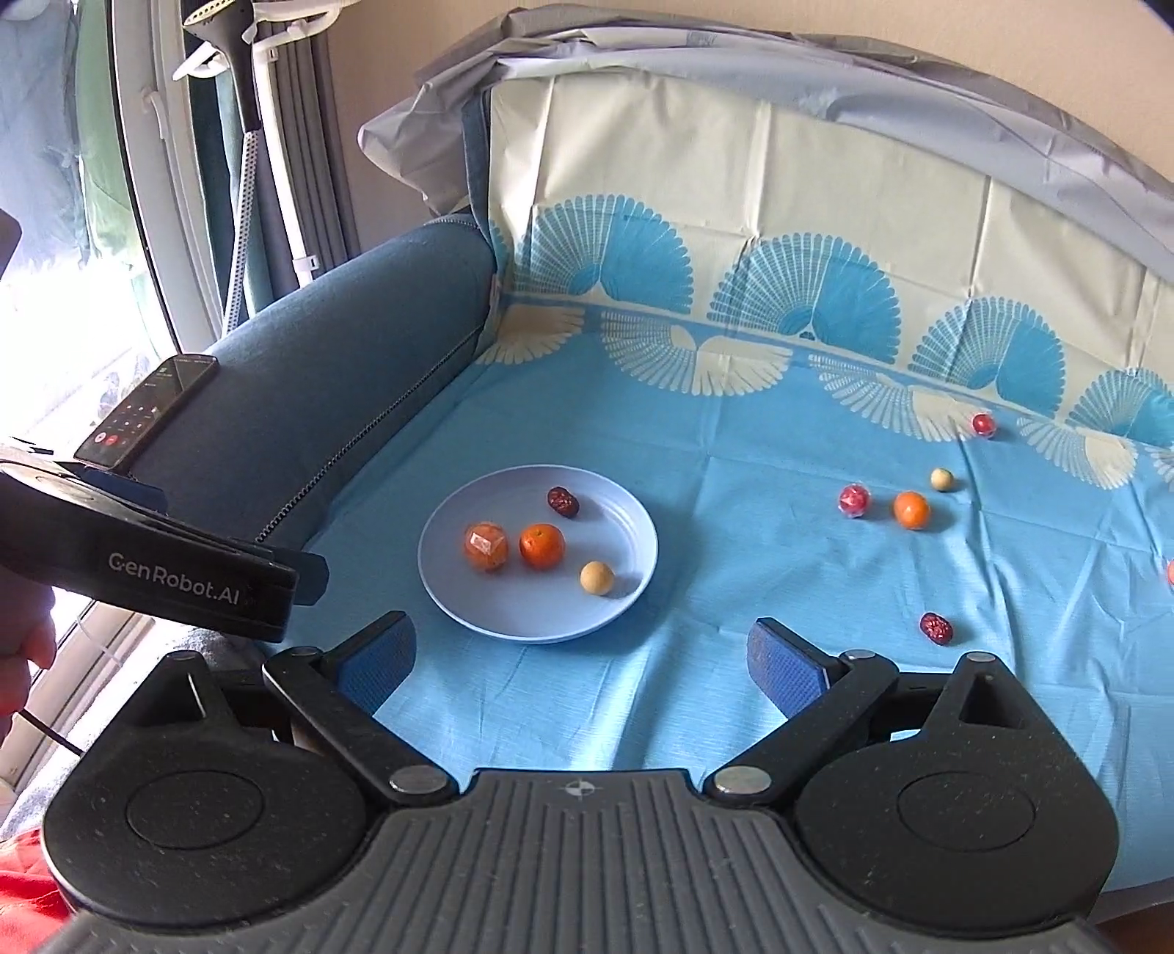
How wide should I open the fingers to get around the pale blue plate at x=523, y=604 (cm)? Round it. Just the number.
19

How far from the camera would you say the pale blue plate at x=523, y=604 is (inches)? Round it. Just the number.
16

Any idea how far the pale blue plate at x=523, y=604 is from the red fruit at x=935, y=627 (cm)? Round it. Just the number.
33

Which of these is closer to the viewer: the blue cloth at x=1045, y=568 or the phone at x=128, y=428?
phone

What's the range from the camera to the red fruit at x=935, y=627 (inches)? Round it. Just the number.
14

